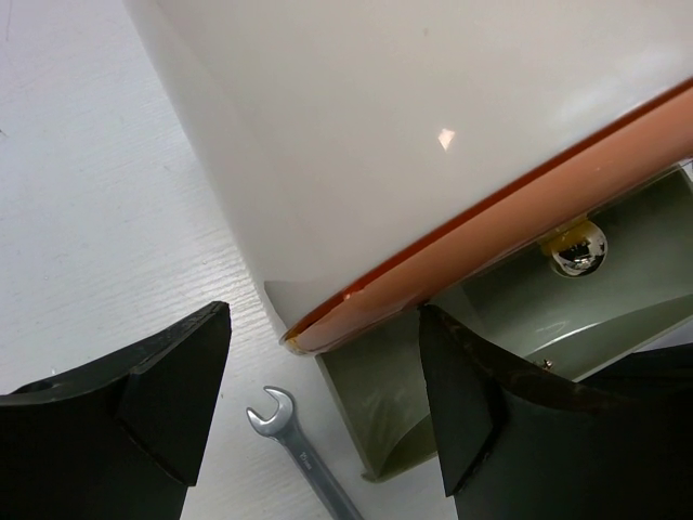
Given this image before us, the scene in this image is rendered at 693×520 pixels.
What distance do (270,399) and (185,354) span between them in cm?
18.3

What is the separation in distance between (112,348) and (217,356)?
0.19 meters

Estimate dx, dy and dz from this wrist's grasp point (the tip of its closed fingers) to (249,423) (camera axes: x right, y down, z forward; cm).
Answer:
(-5.3, 8.7, 12.7)

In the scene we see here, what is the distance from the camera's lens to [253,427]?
0.900 ft

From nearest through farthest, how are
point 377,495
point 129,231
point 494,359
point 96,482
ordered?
point 96,482 < point 494,359 < point 377,495 < point 129,231

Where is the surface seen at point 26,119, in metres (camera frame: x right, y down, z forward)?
(-0.228, -0.105, 0.307)

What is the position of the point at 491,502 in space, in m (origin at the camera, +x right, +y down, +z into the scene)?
(0.029, 0.046, 0.081)

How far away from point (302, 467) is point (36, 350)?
0.633ft

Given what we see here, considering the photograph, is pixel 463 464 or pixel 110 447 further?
pixel 463 464

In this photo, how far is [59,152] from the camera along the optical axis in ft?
1.00

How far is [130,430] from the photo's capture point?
3.17 inches

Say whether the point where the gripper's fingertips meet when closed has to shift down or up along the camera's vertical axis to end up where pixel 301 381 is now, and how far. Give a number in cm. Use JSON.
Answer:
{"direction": "down", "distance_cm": 6.1}

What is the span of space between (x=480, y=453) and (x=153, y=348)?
0.246ft

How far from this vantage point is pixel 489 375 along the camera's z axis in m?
0.08

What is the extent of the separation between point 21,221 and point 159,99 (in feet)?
0.43

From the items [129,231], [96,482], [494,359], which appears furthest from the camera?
[129,231]

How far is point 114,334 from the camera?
0.930 feet

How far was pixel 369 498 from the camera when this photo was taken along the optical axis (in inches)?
10.63

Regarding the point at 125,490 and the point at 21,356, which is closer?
the point at 125,490

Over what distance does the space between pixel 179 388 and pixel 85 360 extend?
0.725ft

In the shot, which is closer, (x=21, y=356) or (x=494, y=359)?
(x=494, y=359)

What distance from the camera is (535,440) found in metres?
0.06

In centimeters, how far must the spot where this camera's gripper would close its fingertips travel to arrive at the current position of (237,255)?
16.1

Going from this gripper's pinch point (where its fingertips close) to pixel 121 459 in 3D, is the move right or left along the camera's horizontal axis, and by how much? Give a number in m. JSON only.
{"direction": "left", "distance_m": 0.034}

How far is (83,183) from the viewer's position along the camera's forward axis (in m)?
0.30

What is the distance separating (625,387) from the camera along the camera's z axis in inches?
7.65

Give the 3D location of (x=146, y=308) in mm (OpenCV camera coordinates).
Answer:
(-130, 30, 287)
